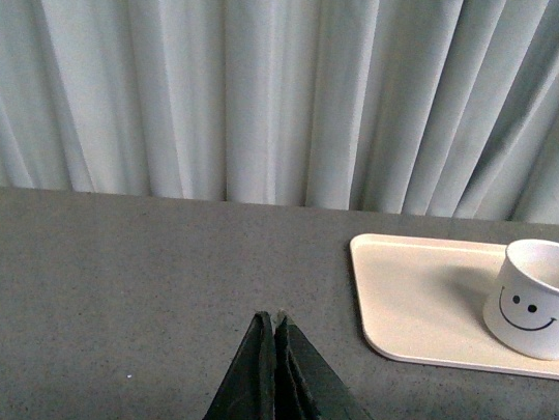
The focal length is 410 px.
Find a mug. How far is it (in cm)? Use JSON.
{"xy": [524, 309], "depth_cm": 38.4}
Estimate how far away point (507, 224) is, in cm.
64.0
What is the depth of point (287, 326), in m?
0.093
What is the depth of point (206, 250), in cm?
57.1
